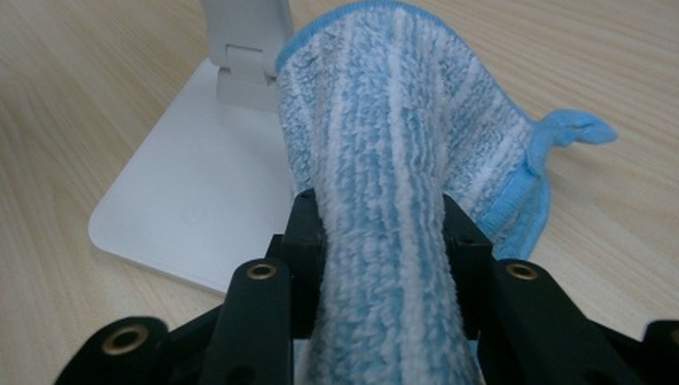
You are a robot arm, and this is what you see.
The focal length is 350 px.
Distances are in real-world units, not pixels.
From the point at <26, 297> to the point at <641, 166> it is 0.276m.
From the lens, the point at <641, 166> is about 0.160m away.
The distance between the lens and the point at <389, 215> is 0.069m.
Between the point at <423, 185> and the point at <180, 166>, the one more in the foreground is the point at <423, 185>.
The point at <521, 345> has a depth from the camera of 0.054m.
